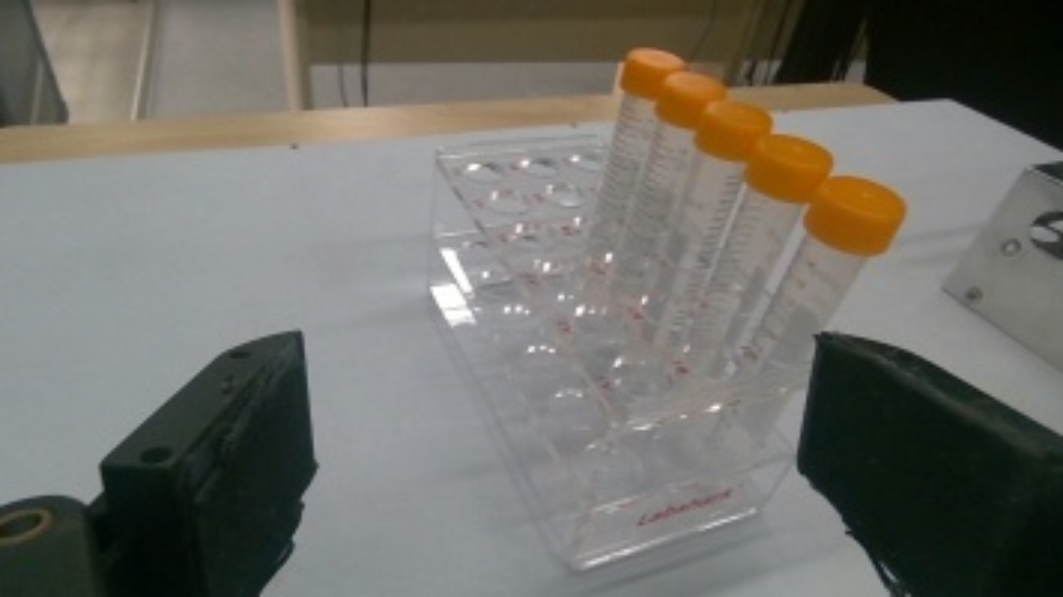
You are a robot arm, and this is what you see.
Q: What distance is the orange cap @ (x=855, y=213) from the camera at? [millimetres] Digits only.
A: 153
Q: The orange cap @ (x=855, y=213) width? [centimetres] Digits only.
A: 2.1
